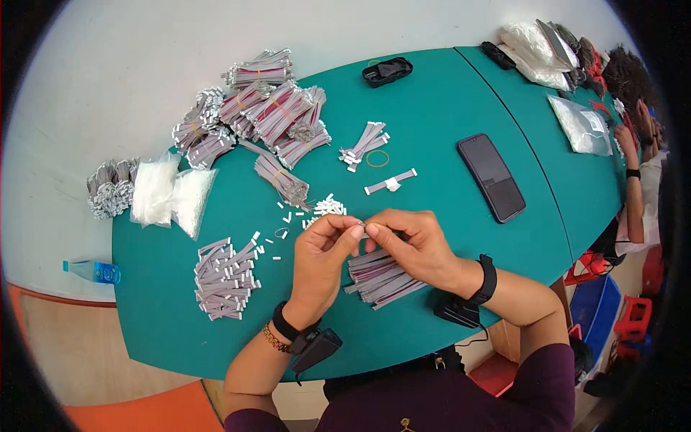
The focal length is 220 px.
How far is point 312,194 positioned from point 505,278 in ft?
1.07

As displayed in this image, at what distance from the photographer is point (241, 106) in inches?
12.50

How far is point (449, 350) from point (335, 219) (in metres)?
0.44

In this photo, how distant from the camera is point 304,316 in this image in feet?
0.76

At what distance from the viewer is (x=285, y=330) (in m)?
0.23

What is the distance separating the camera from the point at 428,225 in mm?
212

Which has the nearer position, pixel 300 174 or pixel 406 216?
pixel 406 216

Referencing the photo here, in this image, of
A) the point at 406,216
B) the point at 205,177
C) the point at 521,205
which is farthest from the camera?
the point at 205,177

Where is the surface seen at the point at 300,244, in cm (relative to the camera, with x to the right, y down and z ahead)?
(-4.3, 3.9, 25.1)

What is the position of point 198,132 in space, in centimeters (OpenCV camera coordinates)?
(-28.0, -15.6, 36.1)

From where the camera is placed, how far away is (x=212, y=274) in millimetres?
332

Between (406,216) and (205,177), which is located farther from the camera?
(205,177)

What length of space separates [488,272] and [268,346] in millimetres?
303

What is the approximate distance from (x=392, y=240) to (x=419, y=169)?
0.565 ft

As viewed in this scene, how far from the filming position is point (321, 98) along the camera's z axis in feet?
1.16

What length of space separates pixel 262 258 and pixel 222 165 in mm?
225

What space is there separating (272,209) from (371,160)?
18.8 cm

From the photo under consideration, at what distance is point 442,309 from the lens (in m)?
0.25

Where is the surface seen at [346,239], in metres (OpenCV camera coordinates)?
(0.010, 0.032, 0.236)

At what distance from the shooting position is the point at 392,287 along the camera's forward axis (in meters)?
0.29

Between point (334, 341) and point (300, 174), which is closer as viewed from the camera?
point (334, 341)

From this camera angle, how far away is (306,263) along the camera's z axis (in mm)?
237

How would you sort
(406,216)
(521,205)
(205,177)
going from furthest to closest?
1. (205,177)
2. (521,205)
3. (406,216)
